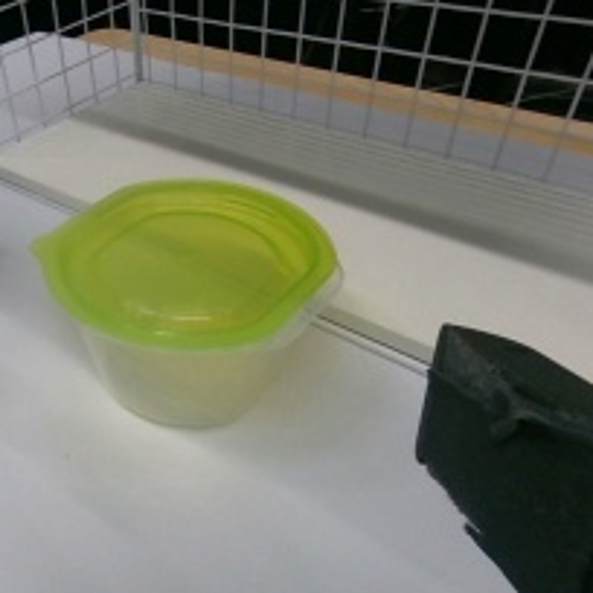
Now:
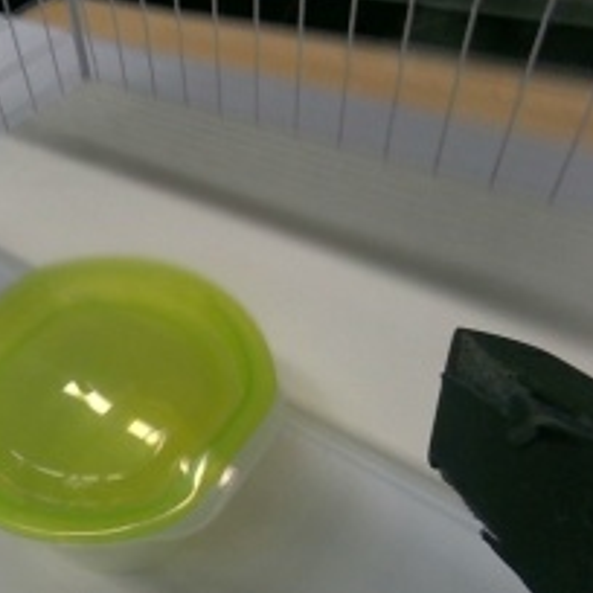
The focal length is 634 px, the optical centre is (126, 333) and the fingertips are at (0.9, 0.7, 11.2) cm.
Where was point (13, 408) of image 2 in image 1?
[114, 276]
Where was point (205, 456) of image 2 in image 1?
[276, 307]
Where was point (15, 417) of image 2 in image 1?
[117, 282]
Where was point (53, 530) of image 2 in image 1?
[156, 347]
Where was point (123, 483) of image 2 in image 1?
[210, 322]
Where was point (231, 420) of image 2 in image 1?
[296, 285]
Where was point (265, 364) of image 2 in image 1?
[328, 250]
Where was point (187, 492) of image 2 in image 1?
[268, 321]
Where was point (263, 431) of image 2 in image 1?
[324, 293]
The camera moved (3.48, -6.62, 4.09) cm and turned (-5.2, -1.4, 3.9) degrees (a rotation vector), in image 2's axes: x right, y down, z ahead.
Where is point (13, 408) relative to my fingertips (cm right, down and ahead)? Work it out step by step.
Match in image 1: (114, 276)
Lens distortion: small
With the camera's turn undone = (114, 276) rotated by (5.2, 1.4, -3.9) degrees = (124, 218)
Shift in y = 218 − 408 = -190 px
Pixels from centre = 218 − 333 = -115 px
Depth = (focal length × move down − pixels from centre × move ahead) ÷ shift = (634 × (-6.62) − (-115) × 4.09) ÷ (-190) = (-4197.08 − (-470.35)) ÷ (-190) = -3726.73 ÷ (-190) = 19.6 cm
Right of the camera = (x − centre x) × depth ÷ focal length = (13 − 126) × 19.6 ÷ 634 = -3.5 cm
Down from the camera = (y − centre y) × depth ÷ focal length = (408 − 333) × 19.6 ÷ 634 = 2.3 cm
From the fingertips = (right, down, depth) − fingertips = (-3.5, 2.3, 19.6) − (0.9, 0.7, 11.2) = (-4.4, 1.6, 8.4) cm
Between the fingers? no
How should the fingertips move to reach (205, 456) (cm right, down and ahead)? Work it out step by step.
Match in image 1: (276, 307)
Lens distortion: small
With the camera's turn undone = (276, 307) rotated by (5.2, 1.4, -3.9) degrees = (290, 238)
Shift in y = 238 − 456 = -218 px
Pixels from centre = 238 − 333 = -95 px
Depth = (focal length × move down − pixels from centre × move ahead) ÷ shift = (634 × (-6.62) − (-95) × 4.09) ÷ (-218) = (-4197.08 − (-388.55)) ÷ (-218) = -3808.53 ÷ (-218) = 17.5 cm
Right of the camera = (x − centre x) × depth ÷ focal length = (205 − 126) × 17.5 ÷ 634 = 2.2 cm
Down from the camera = (y − centre y) × depth ÷ focal length = (456 − 333) × 17.5 ÷ 634 = 3.4 cm
From the fingertips = (right, down, depth) − fingertips = (2.2, 3.4, 17.5) − (0.9, 0.7, 11.2) = (1.3, 2.7, 6.3) cm
Between the fingers? no
